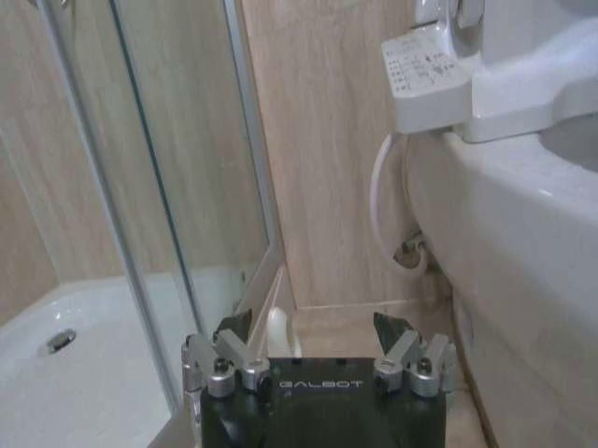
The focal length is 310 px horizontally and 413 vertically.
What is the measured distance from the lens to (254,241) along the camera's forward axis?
0.751 meters

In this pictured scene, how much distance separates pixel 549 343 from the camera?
0.798ft

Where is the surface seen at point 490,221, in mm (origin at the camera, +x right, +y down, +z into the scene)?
(189, -5, 298)

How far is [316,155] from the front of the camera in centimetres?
77.7

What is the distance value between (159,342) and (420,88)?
40.8 centimetres

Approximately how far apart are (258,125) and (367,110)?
0.896 feet

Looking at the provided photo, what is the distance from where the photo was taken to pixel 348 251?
2.652ft

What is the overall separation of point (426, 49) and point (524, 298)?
9.35 inches

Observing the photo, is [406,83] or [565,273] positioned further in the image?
[406,83]

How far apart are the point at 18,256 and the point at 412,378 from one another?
1.292 meters

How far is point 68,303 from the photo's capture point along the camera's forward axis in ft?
3.241

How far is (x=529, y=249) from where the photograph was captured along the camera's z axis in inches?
9.84

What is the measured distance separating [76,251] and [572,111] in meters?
1.267

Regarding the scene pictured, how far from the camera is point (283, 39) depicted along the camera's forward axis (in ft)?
2.422

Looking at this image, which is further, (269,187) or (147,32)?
(269,187)

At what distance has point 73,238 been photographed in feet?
3.294

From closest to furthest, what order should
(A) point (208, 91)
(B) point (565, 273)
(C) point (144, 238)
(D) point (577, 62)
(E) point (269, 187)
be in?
(B) point (565, 273) < (D) point (577, 62) < (C) point (144, 238) < (A) point (208, 91) < (E) point (269, 187)

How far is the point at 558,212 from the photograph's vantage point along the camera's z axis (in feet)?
0.724

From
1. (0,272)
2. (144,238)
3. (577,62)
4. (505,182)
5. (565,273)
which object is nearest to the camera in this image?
(565,273)

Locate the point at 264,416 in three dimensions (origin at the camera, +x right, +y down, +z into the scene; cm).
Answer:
(-1.3, 5.1, 10.7)

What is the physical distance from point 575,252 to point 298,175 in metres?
0.632

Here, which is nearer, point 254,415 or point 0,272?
point 254,415

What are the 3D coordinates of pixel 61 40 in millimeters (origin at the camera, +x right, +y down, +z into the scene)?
(-269, -158, 338)
